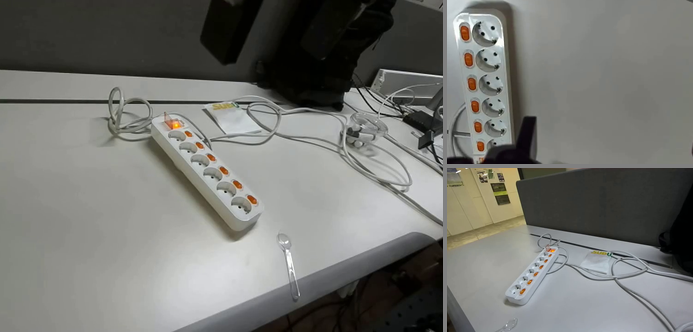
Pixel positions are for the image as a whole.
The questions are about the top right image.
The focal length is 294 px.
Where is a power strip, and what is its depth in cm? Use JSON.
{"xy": [482, 95], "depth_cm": 48.9}
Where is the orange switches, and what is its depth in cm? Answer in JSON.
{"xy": [472, 84], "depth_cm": 47.8}
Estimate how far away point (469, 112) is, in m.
0.502
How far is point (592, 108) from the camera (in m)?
0.554
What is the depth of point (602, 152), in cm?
61.2
